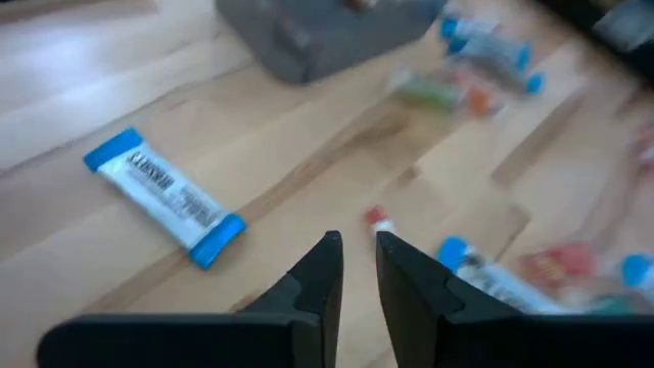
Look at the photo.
How far off is the spot at (x=517, y=150) from whoever took this picture? Tell me briefly. -> About 11 in.
What's the length of the vector from the spot at (x=634, y=144) to the spot at (x=624, y=204)? Answer in a sentence. -> It's about 3 in.
Tell me: the spot at (x=634, y=144) or the spot at (x=625, y=290), which is nearer the camera? Answer in a sentence. -> It looks like the spot at (x=625, y=290) is nearer.
Judging by depth only, is the spot at (x=446, y=200) nearer to the viewer than the spot at (x=624, y=204)? (yes/no) -> Yes
How far from the spot at (x=517, y=150) is the spot at (x=446, y=200)? Answer in a sentence. -> The distance is about 4 in.
